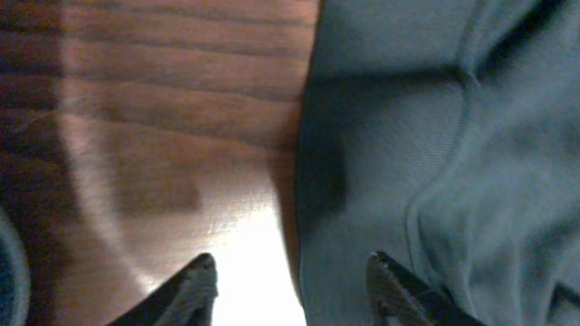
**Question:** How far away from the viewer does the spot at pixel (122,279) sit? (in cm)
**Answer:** 11.3

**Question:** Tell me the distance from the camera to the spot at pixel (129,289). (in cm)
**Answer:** 11.4

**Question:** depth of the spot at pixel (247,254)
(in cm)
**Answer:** 12.3

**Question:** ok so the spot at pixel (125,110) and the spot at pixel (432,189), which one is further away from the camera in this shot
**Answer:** spot at pixel (432,189)

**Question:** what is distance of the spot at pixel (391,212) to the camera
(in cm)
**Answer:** 12.5

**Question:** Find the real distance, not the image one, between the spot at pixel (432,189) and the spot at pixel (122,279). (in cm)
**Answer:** 13.2

